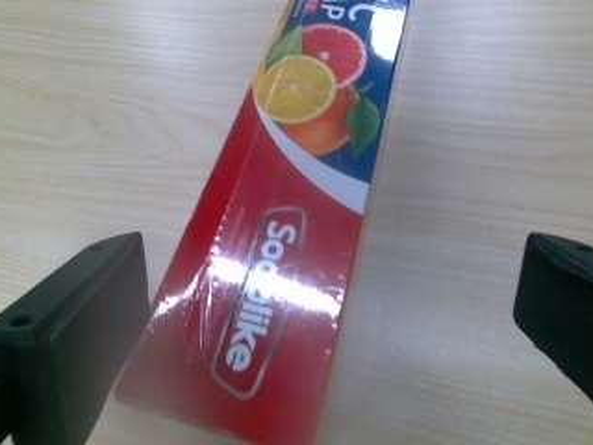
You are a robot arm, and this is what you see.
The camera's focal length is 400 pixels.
Operator: What is the direct line distance between the point at (456, 50) and the point at (473, 368)? (Unit: meters) Digits only.
Robot: 0.165
Operator: the depth at the point at (58, 293)? (Unit: meters) Digits only.
Robot: 0.065
Operator: Estimate the real-world distance between the box @ (273, 241) and the point at (521, 89). (Unit: meters) Digits only. Write unknown for anything that's not in the picture.
Robot: 0.165
